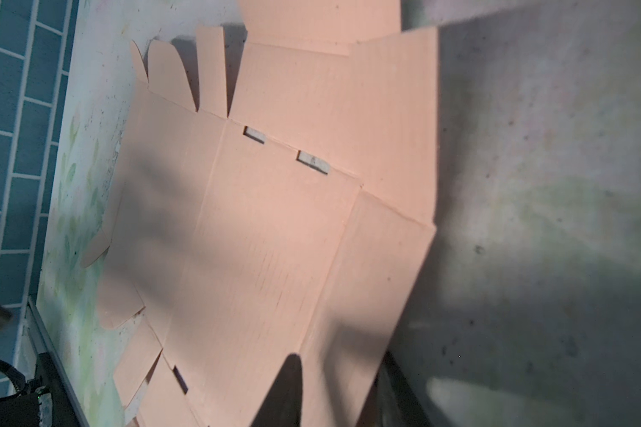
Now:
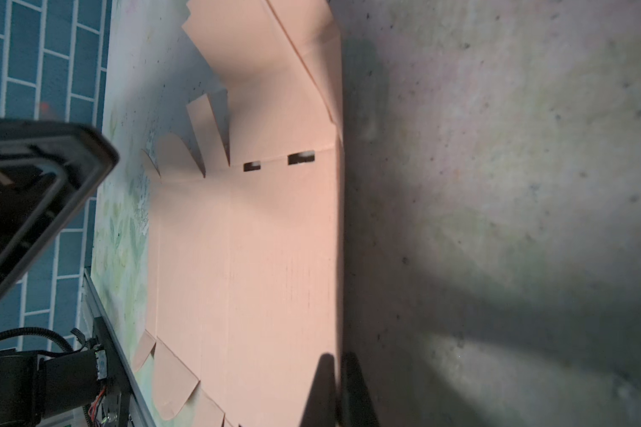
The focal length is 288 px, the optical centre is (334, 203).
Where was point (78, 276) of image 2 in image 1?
[20, 306]
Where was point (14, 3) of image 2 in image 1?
out of view
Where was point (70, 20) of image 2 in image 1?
[28, 18]
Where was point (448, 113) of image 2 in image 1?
[531, 67]
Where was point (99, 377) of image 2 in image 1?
out of view
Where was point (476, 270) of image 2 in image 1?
[588, 253]
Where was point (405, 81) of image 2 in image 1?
[467, 37]
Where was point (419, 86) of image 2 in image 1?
[488, 40]
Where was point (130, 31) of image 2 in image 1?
[100, 29]
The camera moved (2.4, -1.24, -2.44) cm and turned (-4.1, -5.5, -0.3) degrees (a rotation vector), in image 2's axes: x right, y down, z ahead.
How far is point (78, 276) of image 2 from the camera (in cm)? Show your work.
In image 1: (20, 306)
Lens distortion: small, but non-square pixels can throw off triangulation
Estimated depth ≈ 61.1 cm
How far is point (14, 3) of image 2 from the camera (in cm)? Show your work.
In image 1: out of view, so can't triangulate
Estimated depth ≈ 50.2 cm
